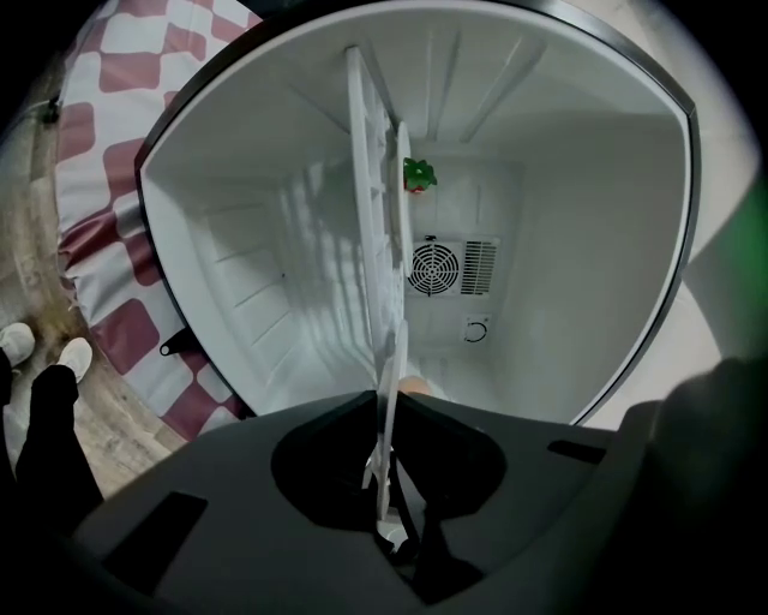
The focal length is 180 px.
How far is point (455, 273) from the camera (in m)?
0.264
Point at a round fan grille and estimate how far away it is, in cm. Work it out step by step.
Pixel: (436, 266)
Endpoints: (430, 295), (439, 244)
Span in the image = sqrt((439 - 430)**2 + (295 - 244)**2) = 52 px
Physical span ~ 8.1 cm
Depth = focal length * physical span / span in the image = 180 * 8.1 / 52 = 28.0 cm
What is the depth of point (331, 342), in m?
0.390
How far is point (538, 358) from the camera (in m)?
0.178
